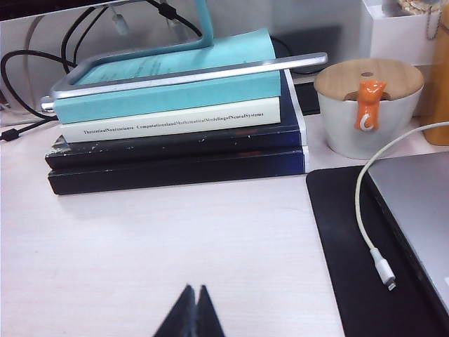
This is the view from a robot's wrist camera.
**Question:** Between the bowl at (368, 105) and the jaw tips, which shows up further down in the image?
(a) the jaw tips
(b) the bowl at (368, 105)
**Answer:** (a) the jaw tips

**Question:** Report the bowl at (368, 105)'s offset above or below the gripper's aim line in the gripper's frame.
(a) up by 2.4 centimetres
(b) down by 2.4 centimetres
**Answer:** (b) down by 2.4 centimetres

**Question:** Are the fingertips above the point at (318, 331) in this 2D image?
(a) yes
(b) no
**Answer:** (a) yes

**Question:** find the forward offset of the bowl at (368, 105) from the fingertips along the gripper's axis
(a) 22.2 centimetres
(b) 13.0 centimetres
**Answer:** (a) 22.2 centimetres

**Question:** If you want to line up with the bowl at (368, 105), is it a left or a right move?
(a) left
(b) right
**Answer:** (b) right

